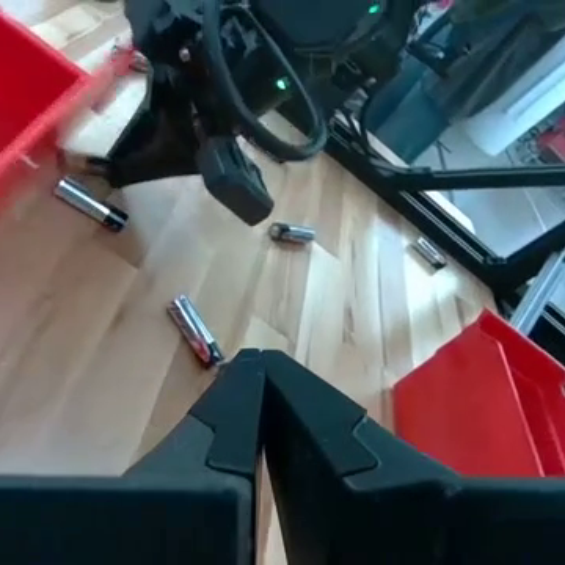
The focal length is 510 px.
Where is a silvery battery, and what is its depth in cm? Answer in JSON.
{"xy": [182, 313], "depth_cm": 32.3}
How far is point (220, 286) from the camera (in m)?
0.376
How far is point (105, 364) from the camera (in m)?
0.280
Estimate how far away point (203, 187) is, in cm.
43.6
